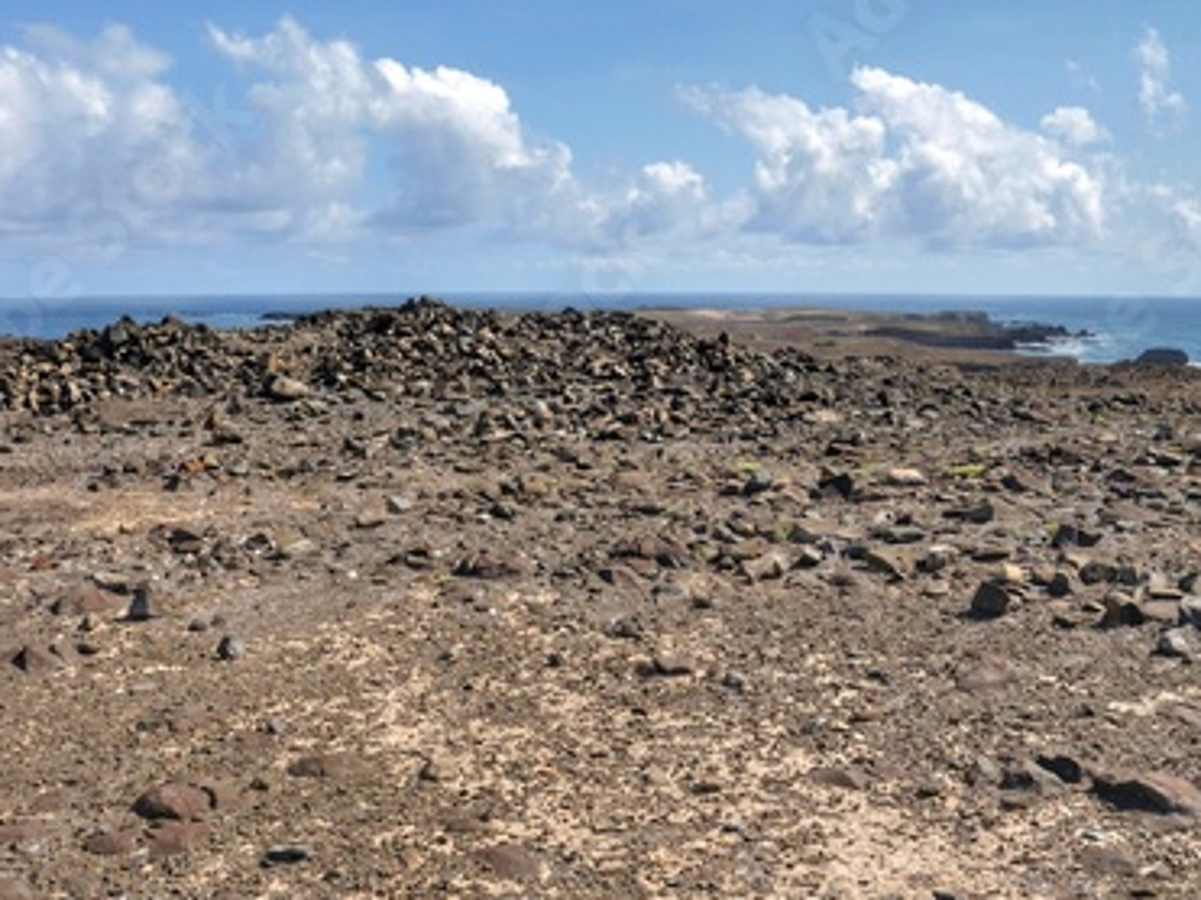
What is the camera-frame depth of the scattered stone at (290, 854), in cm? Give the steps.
Edge pixels: (262, 856), (312, 854)
True size parallel to the image plane: about 24.8 cm
Apparent size = sqrt((312 - 262)^2 + (856 - 854)^2) = 50 px
Focal length: about 1150 px
Distance = focal length * true size / apparent size = 1150 * 24.8 / 50 = 570.4 cm
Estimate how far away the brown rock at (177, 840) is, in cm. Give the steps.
Edge pixels: (146, 838), (207, 833)
True size parallel to the image plane: about 31.3 cm
Apparent size = sqrt((207 - 146)^2 + (838 - 833)^2) = 61 px
Distance = focal length * true size / apparent size = 1150 * 31.3 / 61 = 590.1 cm
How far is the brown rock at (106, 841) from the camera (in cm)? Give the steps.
Edge pixels: (83, 842), (137, 842)
True size parallel to the image plane: about 27.4 cm
Apparent size = 137 - 83 = 54 px
Distance = focal length * true size / apparent size = 1150 * 27.4 / 54 = 583.5 cm
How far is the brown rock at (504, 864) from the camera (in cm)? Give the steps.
Edge pixels: (475, 855), (540, 866)
True size parallel to the image plane: about 32.4 cm
Apparent size = sqrt((540 - 475)^2 + (866 - 855)^2) = 66 px
Distance = focal length * true size / apparent size = 1150 * 32.4 / 66 = 564.5 cm
